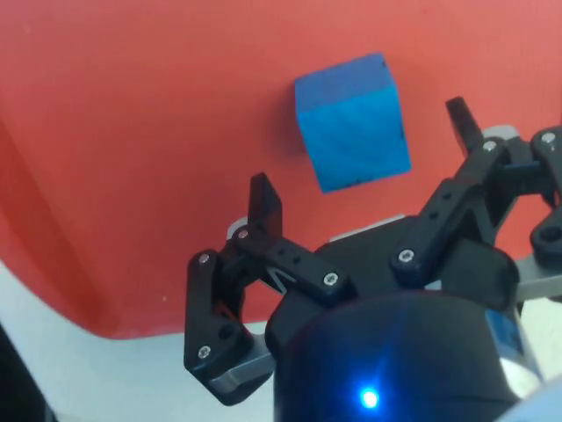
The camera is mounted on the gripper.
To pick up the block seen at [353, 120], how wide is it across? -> Approximately 1.8 inches
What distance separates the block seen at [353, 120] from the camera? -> Approximately 9.7 inches
